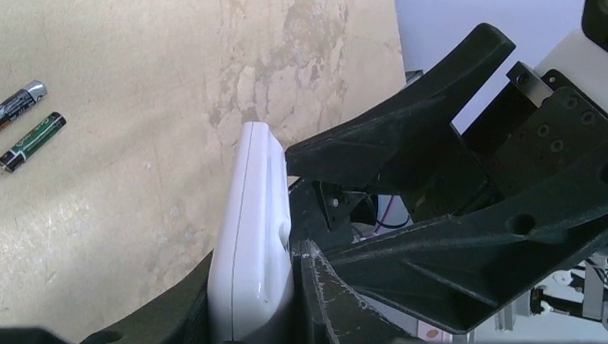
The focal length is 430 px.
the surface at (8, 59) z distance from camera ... 9.1 inches
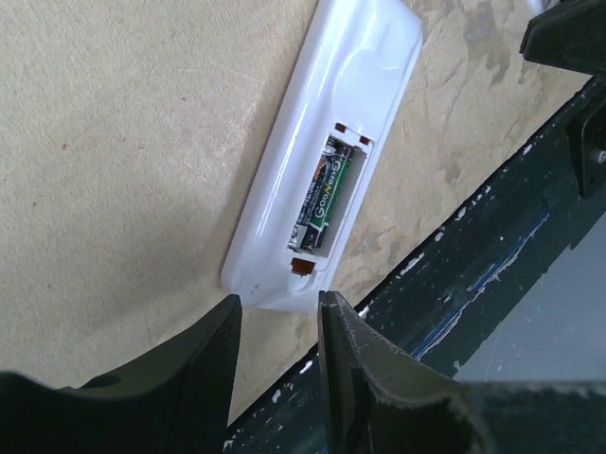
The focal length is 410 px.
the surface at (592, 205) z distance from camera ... 13.1 inches
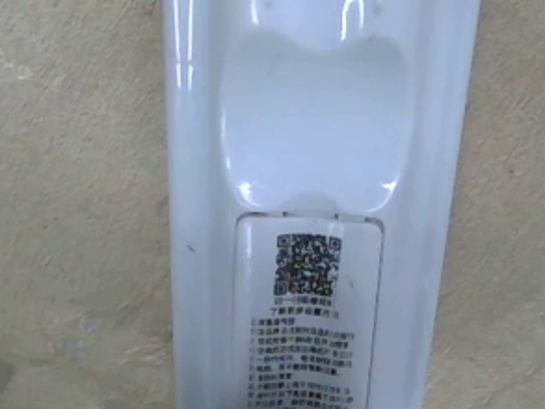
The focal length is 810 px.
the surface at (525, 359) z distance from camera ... 6.6 inches
